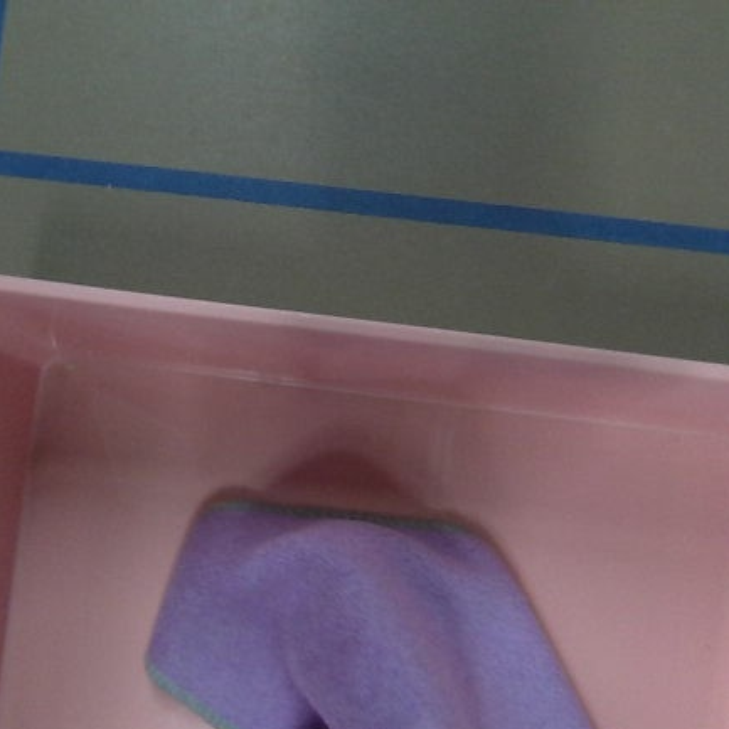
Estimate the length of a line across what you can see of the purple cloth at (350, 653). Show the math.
Physical size ~ 15.2 cm
Endpoints: (148, 653), (554, 653)
Size in pixels = 554 - 148 = 406 px
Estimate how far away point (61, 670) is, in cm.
30.5
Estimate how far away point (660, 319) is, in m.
0.319
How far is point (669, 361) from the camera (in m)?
0.212
